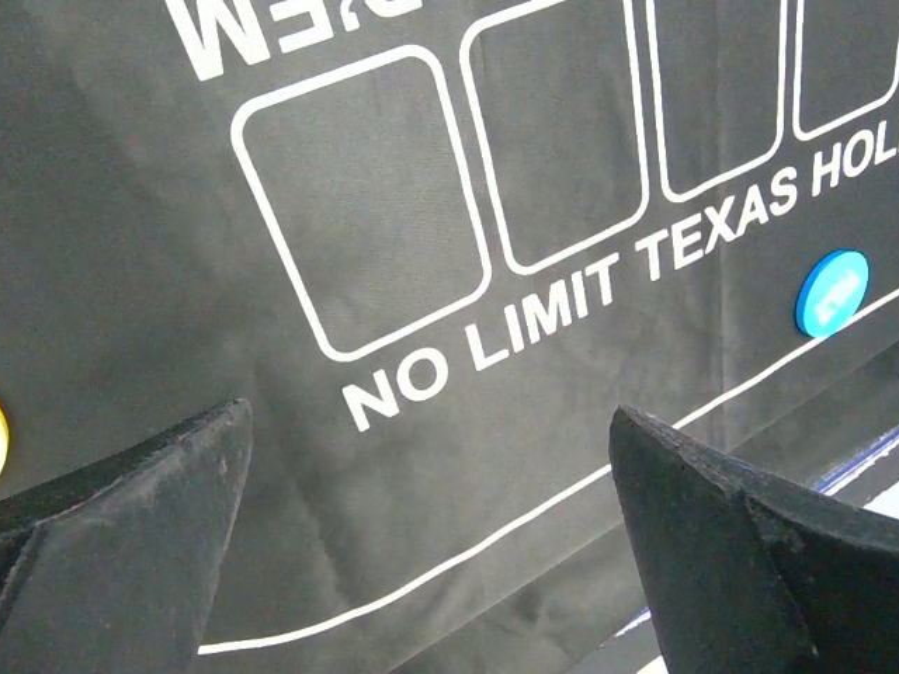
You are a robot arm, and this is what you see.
| the blue button L-R distance from jaws | right: 8.8 inches |
